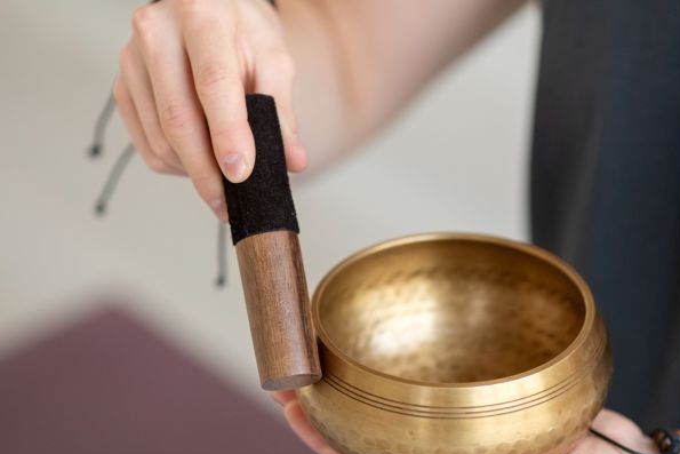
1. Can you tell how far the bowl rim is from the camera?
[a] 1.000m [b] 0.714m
[b]
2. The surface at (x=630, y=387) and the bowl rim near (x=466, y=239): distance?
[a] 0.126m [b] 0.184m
[b]
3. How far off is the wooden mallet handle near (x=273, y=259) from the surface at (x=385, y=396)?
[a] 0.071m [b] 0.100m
[a]
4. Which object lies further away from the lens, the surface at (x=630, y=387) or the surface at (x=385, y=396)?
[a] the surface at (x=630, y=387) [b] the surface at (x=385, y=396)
[a]
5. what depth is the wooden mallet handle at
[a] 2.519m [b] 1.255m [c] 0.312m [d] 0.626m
[d]
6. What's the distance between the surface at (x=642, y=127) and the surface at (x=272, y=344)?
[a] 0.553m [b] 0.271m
[b]
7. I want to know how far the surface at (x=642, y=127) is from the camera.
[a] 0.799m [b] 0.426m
[a]
